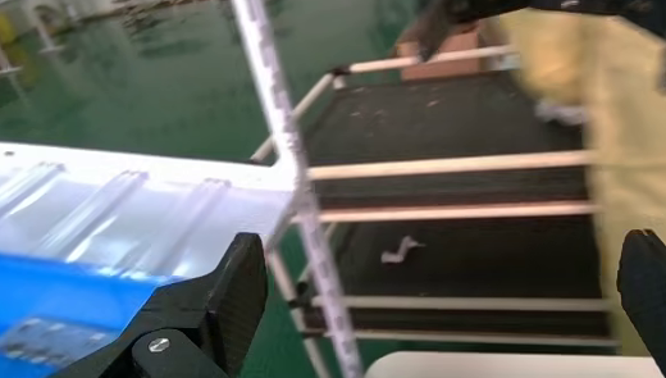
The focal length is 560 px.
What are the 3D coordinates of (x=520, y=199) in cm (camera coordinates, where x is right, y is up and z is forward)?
(37.2, -2.0, 106.6)

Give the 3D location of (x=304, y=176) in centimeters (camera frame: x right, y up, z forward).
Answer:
(-3.1, 1.4, 66.9)

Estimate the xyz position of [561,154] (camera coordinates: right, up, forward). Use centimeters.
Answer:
(43.9, 6.7, 102.6)

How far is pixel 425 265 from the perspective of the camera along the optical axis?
1.50m

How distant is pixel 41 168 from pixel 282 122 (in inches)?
13.22

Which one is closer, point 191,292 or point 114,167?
point 191,292

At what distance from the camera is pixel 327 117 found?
1.55 metres

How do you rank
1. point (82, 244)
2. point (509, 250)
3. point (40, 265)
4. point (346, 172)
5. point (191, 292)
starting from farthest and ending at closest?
point (509, 250) → point (346, 172) → point (82, 244) → point (40, 265) → point (191, 292)

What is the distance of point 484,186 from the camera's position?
109.8cm

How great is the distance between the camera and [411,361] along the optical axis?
770 millimetres

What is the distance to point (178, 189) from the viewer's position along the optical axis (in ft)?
2.30

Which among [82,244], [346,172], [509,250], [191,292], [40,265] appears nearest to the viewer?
[191,292]

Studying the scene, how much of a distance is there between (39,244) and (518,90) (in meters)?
1.20

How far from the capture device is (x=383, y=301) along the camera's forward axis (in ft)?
4.58

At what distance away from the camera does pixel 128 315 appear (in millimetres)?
469

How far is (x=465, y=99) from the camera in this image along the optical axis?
1.48 m

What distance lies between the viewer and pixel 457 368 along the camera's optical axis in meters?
0.73

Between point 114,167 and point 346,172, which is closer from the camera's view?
point 114,167

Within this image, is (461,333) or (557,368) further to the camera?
(461,333)

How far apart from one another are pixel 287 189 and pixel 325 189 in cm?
56.3

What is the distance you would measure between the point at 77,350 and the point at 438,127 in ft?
3.41

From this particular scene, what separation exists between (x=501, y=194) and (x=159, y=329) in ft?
3.40

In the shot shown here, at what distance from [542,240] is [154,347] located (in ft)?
5.09
